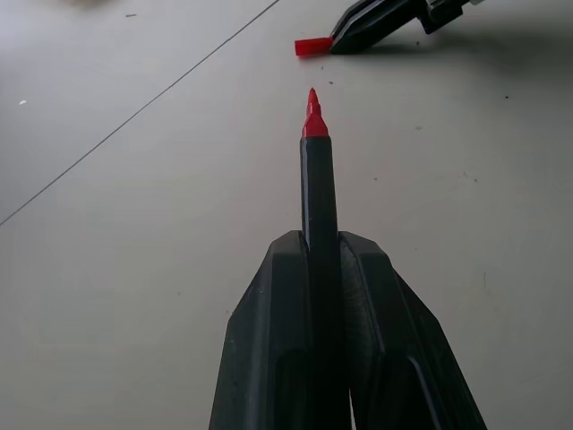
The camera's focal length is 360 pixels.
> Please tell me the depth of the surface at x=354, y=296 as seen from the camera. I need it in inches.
Its depth is about 2.8 in.
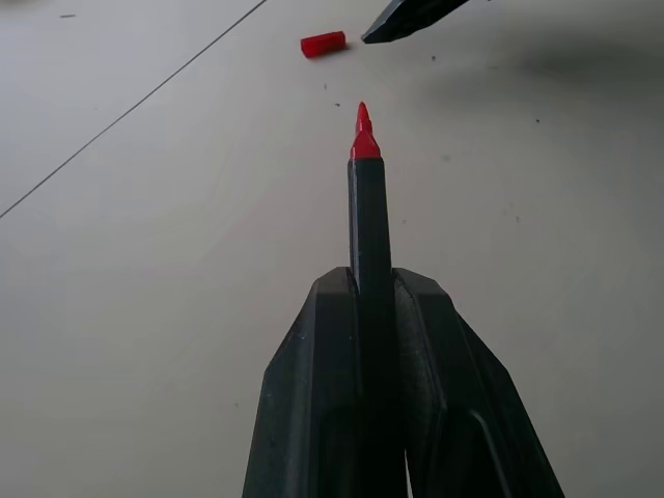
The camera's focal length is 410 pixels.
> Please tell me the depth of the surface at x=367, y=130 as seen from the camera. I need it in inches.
Its depth is about 4.3 in.
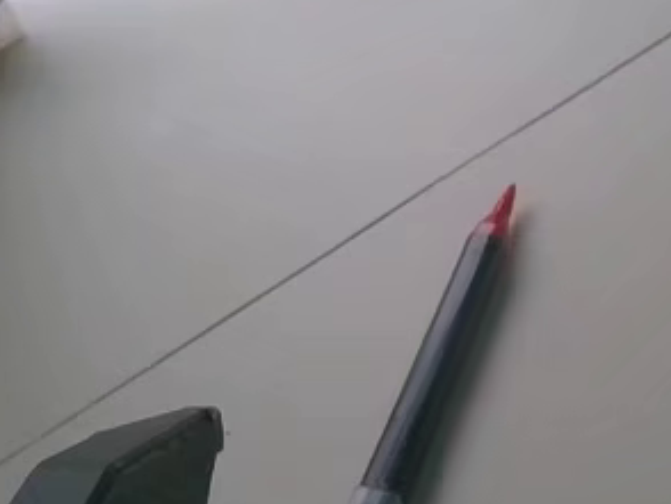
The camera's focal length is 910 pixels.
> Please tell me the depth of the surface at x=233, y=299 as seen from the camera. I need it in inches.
Its depth is about 9.0 in.
